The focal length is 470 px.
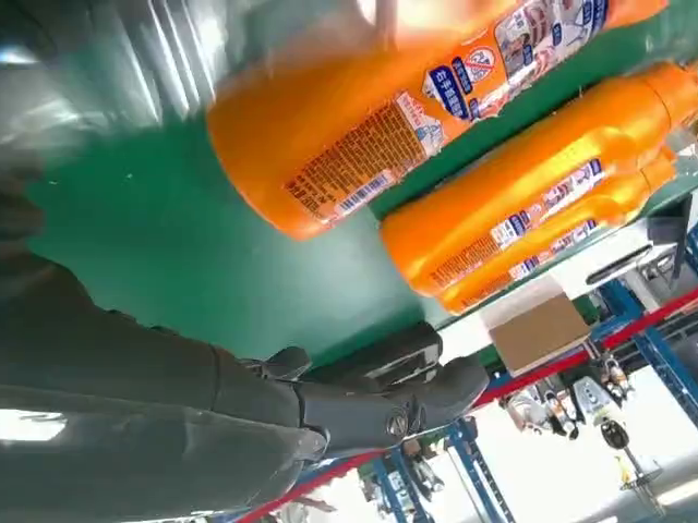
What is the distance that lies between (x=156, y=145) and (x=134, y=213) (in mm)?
58

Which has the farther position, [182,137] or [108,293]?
[108,293]

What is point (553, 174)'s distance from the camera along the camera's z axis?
0.347 m

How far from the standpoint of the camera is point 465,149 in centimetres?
38.4

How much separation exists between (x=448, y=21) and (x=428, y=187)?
235 millimetres

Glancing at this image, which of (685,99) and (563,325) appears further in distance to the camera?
(563,325)

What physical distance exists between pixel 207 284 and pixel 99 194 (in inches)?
6.22

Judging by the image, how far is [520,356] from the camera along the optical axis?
1.165 metres

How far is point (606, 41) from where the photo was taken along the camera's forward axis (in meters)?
0.331

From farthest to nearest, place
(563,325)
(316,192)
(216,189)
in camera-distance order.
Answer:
(563,325)
(216,189)
(316,192)

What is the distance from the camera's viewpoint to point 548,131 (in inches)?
13.85

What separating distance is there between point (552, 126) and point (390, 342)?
484 mm

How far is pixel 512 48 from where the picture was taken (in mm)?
193

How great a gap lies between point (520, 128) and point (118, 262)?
0.328 m

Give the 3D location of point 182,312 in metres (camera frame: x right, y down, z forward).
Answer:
(-0.152, 0.047, 0.436)

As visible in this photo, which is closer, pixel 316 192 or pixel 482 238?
pixel 316 192

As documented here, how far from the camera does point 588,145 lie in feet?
1.114

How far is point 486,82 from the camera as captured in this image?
201 mm

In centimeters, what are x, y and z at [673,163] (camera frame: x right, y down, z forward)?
(31.2, -9.4, 43.7)

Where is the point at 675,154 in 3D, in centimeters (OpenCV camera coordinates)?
(31.1, -10.2, 43.3)

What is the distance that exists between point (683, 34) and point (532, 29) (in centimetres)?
26.7

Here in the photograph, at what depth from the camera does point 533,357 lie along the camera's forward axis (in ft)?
3.757

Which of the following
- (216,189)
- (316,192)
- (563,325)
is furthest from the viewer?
(563,325)
